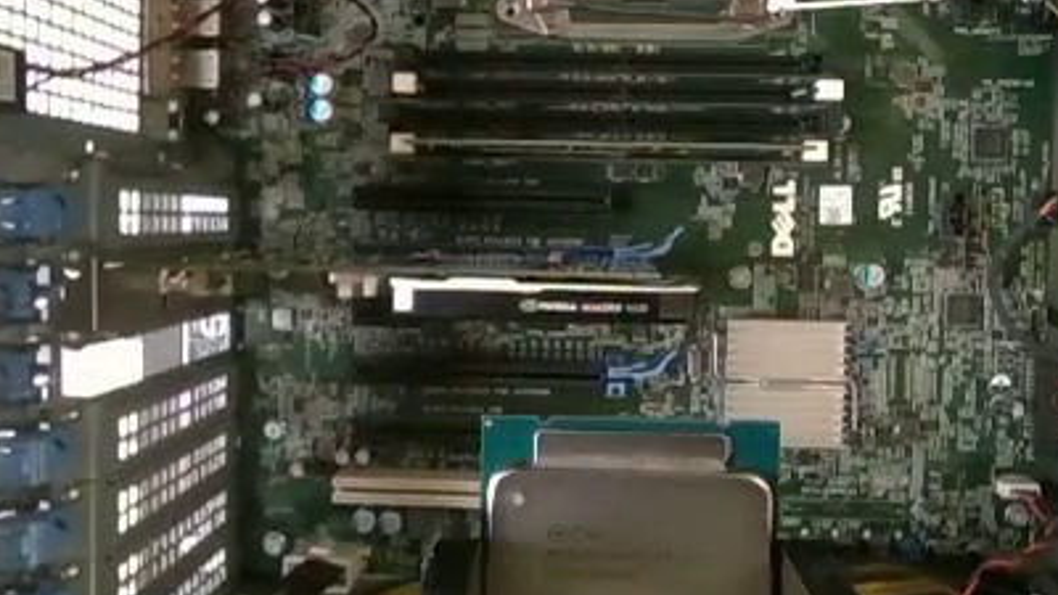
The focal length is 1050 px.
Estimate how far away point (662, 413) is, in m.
0.372
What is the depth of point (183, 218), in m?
0.325
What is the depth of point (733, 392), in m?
0.365
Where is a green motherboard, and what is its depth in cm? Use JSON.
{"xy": [638, 101], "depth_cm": 36.5}
